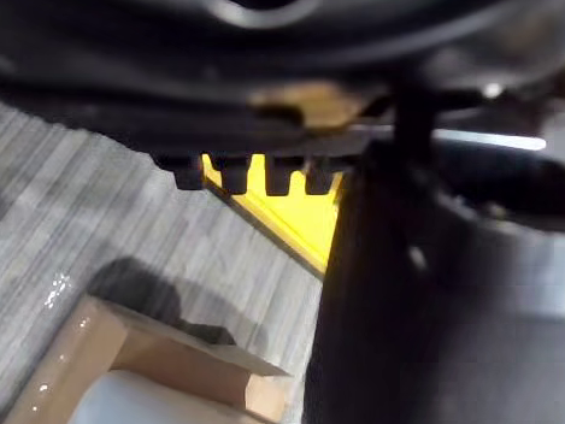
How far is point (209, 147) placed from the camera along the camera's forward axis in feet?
0.260

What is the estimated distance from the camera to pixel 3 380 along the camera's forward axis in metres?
0.580

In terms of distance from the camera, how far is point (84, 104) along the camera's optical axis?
0.181 ft

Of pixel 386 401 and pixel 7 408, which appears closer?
pixel 386 401

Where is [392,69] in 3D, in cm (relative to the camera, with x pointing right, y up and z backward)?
(1.5, 2.0, -5.1)

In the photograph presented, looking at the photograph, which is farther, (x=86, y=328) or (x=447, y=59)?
(x=86, y=328)

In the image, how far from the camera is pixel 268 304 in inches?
41.29

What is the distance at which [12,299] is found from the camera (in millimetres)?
574

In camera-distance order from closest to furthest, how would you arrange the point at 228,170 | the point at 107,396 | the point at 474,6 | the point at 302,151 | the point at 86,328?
the point at 474,6
the point at 302,151
the point at 228,170
the point at 107,396
the point at 86,328

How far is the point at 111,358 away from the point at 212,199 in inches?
16.73

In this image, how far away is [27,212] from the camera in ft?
1.869

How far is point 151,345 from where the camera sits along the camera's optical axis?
0.498 meters

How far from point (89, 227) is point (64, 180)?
0.311ft

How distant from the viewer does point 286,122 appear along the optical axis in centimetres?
6.2

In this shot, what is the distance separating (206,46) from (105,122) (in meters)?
0.026

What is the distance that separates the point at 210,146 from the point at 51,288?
2.219 feet

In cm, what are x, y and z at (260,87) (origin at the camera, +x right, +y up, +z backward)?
(-0.3, 1.8, -5.3)

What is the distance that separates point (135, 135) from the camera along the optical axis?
0.069m

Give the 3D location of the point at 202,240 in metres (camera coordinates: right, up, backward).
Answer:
(-0.186, -0.066, -0.830)

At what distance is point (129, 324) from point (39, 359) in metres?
0.258

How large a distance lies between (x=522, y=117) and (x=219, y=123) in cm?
4.8

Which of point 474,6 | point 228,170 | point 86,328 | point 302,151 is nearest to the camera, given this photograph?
point 474,6

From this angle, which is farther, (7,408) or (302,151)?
(7,408)
